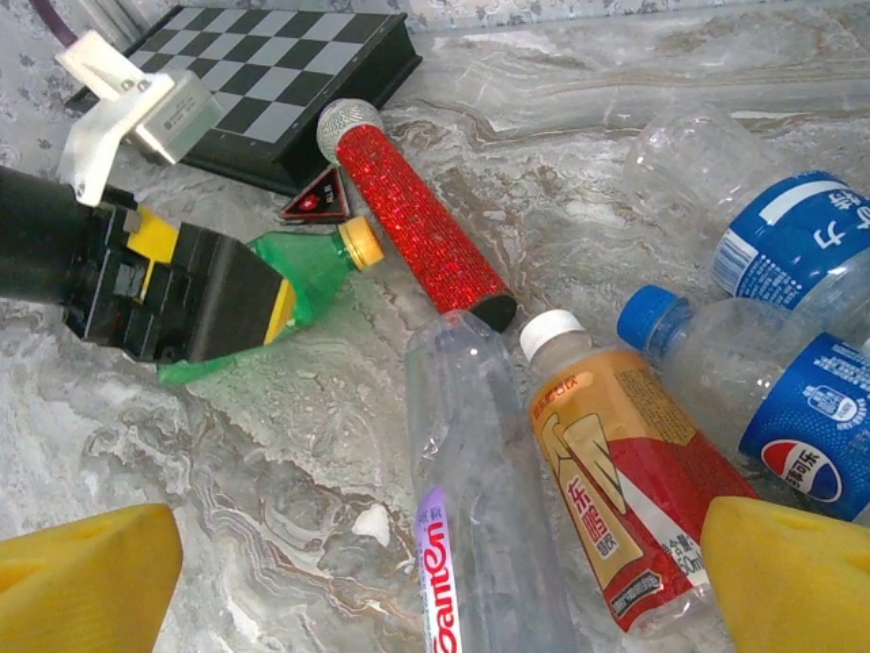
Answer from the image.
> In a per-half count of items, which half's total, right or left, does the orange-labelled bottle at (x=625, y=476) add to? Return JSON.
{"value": "right"}
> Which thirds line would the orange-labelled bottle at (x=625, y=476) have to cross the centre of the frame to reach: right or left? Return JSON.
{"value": "left"}
